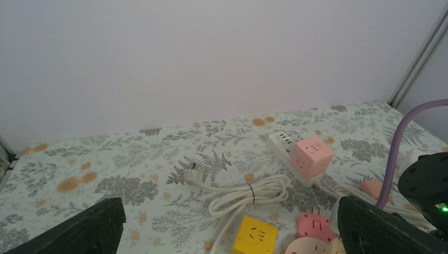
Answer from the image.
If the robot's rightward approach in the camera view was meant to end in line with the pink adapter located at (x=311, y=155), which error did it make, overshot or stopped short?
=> stopped short
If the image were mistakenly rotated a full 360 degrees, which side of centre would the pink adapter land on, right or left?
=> right
